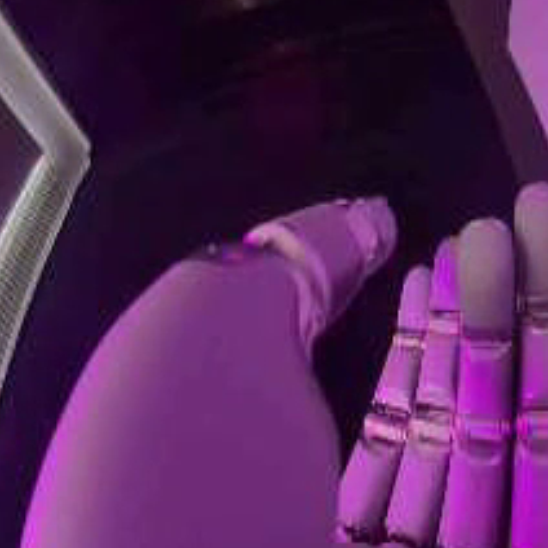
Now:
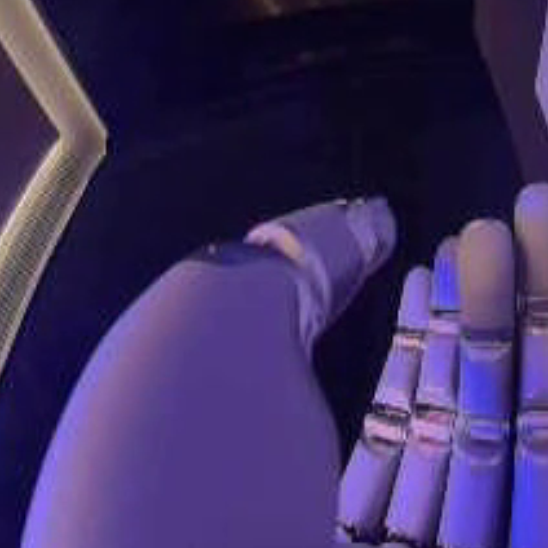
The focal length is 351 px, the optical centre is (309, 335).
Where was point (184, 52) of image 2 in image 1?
[162, 56]
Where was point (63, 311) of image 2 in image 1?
[57, 326]
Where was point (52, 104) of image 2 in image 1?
[34, 122]
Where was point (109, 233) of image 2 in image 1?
[99, 244]
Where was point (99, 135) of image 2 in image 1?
[82, 148]
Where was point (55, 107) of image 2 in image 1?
[37, 124]
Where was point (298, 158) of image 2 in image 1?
[281, 149]
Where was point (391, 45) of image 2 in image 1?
[368, 27]
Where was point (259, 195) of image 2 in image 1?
[249, 191]
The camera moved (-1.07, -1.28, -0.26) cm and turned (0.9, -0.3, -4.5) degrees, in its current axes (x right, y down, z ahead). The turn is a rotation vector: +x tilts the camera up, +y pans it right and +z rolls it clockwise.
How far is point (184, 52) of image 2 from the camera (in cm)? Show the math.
Same point in image 1: (162, 56)
Lens distortion: too large to triangulate
Estimated depth ≈ 125.3 cm
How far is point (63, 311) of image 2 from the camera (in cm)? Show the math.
Same point in image 1: (57, 326)
Lens distortion: too large to triangulate
Estimated depth ≈ 119.1 cm
